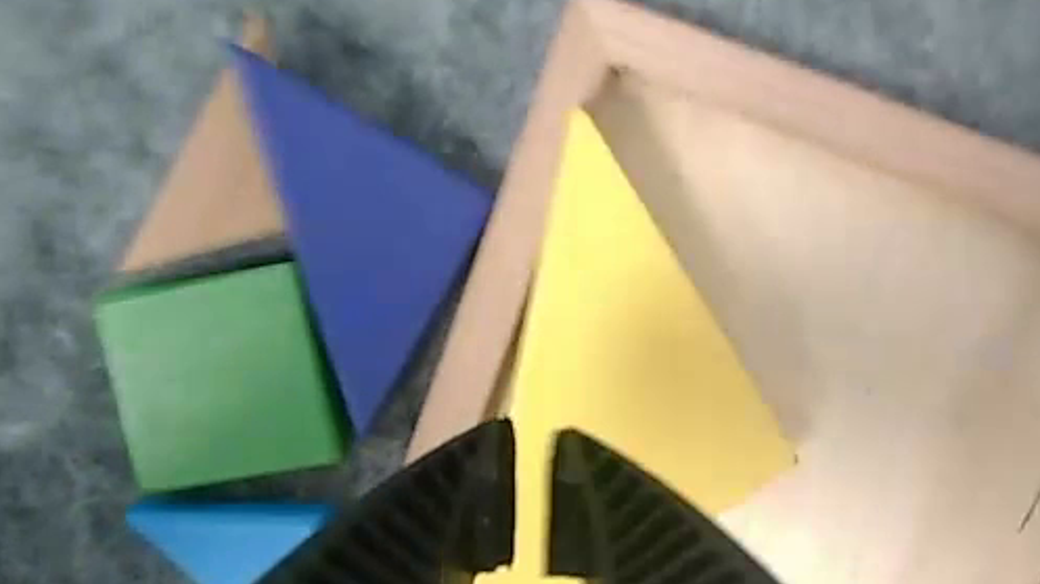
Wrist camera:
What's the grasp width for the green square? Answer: Around 38 mm, I'd say.
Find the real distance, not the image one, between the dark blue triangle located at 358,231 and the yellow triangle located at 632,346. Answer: Somewhere around 50 mm.
